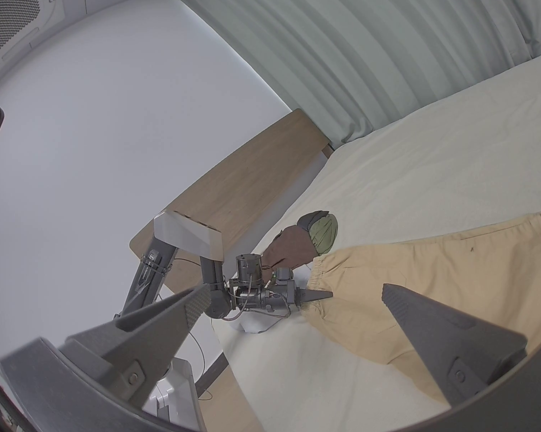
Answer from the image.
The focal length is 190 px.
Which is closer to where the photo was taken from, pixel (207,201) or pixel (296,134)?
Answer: Pixel (207,201).
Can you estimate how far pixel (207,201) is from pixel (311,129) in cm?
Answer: 97.0 cm.
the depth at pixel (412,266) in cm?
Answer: 26.5 cm.
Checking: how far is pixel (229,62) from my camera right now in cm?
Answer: 121.0 cm.
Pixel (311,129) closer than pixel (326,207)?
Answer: No.
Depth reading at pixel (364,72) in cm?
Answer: 84.5 cm.
